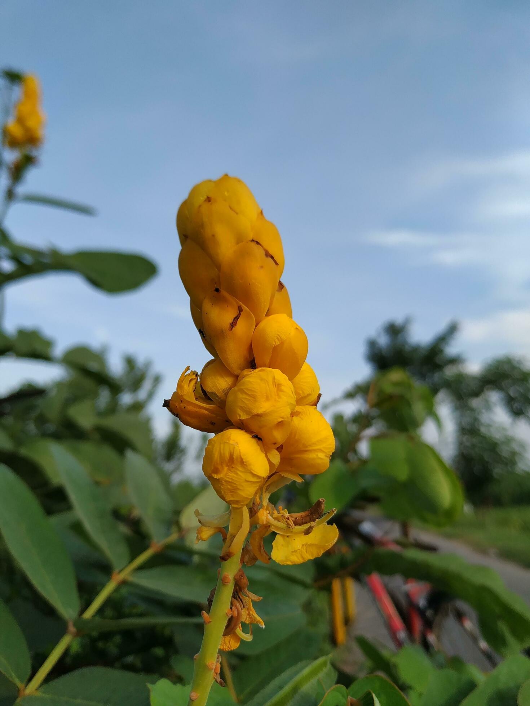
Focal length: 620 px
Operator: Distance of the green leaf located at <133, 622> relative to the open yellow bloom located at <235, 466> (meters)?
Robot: 0.087 meters.
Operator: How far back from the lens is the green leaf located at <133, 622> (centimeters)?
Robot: 20.3 centimeters.
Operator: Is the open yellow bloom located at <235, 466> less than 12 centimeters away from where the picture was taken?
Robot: No.
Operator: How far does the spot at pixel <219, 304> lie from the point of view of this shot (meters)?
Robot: 0.167 meters.
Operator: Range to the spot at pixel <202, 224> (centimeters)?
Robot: 17.1 centimeters.
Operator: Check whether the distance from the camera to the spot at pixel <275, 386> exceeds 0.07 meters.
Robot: Yes.
